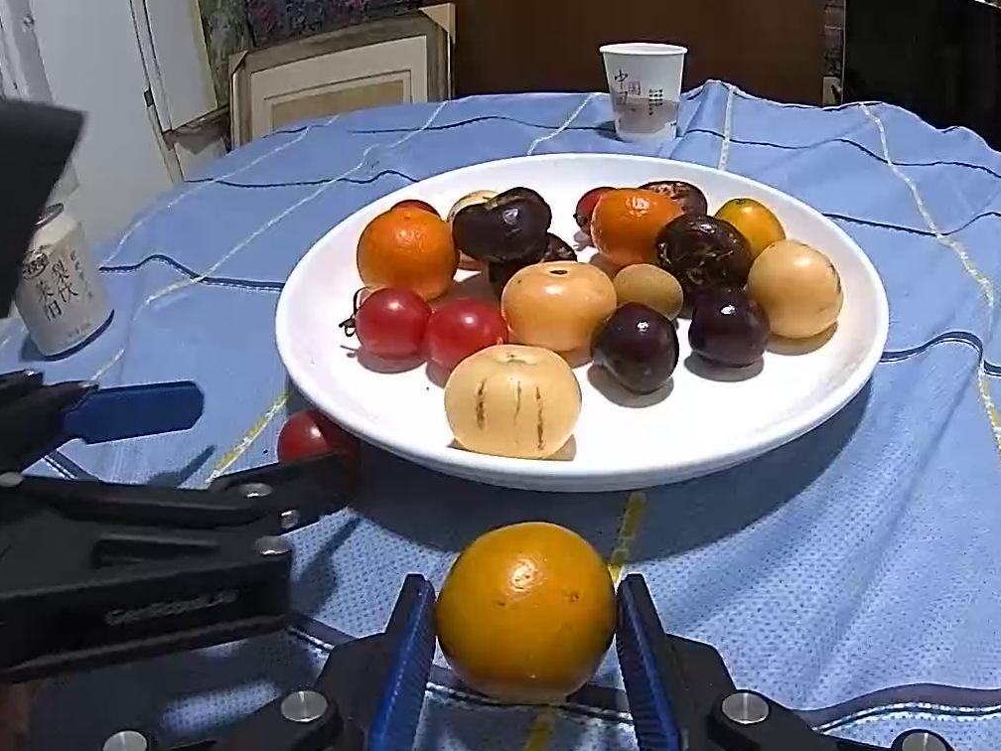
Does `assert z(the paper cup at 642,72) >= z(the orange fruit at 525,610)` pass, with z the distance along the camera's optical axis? Yes
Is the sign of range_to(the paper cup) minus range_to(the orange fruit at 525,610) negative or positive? Positive
